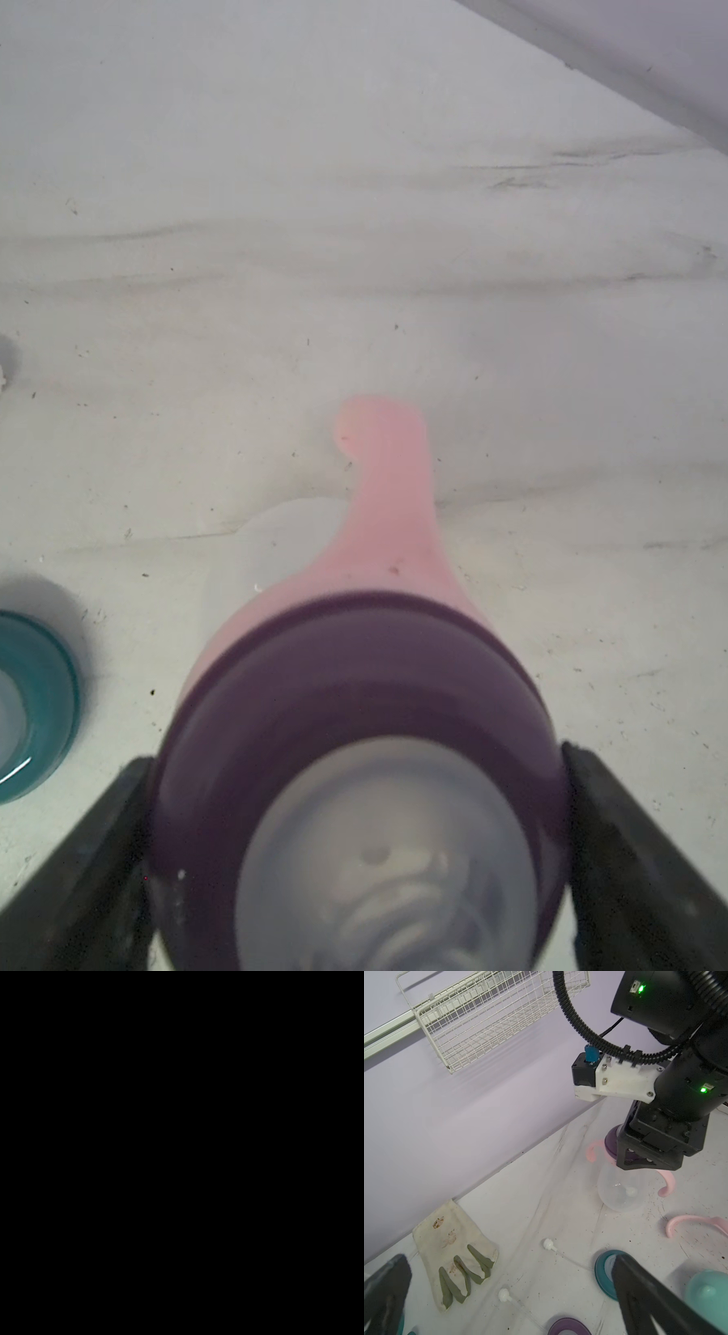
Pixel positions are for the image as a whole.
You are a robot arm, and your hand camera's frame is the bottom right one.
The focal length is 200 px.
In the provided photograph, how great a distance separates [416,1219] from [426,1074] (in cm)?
38.0

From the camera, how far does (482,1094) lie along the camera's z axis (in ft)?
1.613

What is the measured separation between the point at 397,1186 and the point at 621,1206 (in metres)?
0.521

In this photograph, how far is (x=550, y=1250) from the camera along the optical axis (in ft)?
1.293

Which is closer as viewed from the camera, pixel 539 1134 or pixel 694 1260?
pixel 694 1260

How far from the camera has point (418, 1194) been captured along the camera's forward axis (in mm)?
511

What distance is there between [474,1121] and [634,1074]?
39.6cm

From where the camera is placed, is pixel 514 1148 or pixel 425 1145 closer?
pixel 425 1145

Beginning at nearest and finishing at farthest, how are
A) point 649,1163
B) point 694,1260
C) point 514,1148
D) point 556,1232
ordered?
point 649,1163 < point 694,1260 < point 556,1232 < point 514,1148

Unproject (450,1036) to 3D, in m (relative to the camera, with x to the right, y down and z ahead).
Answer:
(-0.194, -0.220, 0.385)

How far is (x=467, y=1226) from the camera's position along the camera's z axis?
0.466 m

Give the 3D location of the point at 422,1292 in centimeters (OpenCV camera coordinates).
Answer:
(-25.9, 27.2, 39.6)

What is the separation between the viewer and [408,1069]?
38.4 centimetres

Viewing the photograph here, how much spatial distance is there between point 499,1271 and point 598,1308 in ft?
0.589

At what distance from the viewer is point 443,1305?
0.357m

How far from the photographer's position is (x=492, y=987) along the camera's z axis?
1.256 feet

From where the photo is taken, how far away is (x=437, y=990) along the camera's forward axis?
346mm
